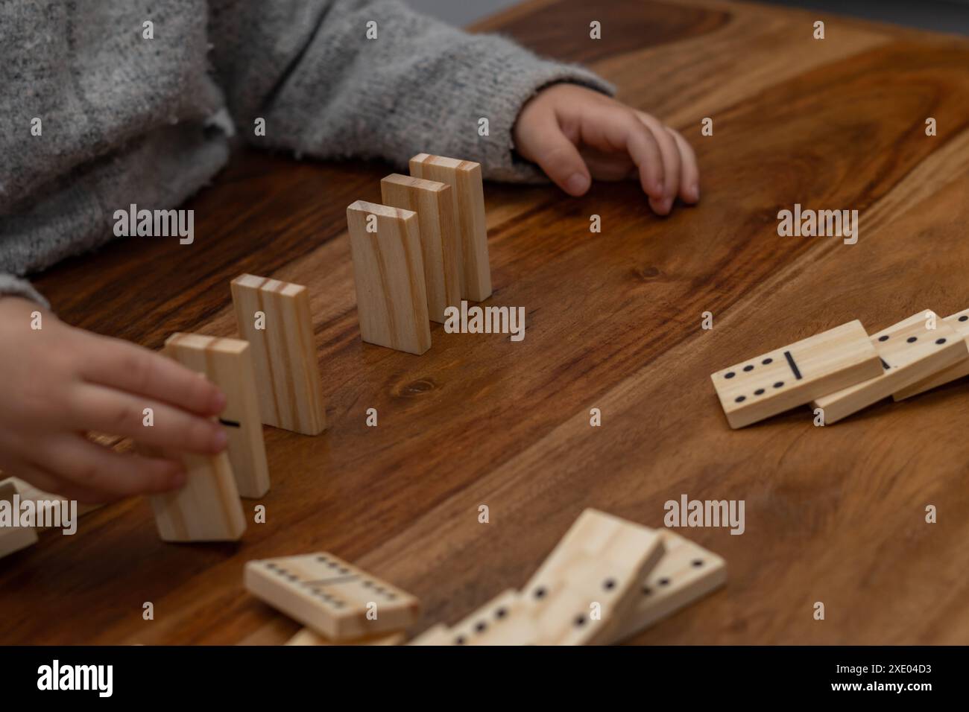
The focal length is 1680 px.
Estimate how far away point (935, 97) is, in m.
1.005
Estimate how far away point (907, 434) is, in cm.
70.7
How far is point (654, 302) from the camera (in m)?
0.814
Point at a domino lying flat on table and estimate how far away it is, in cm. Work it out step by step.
Position in the image: (795, 374)
Opposite edges: (720, 401), (873, 347)
Size in the image = sqrt((873 - 720)^2 + (401 - 347)^2) = 162 px
Real size: about 7.0 cm
Distance = focal length * real size / size in the image = 1680 * 7.0 / 162 = 72.6 cm
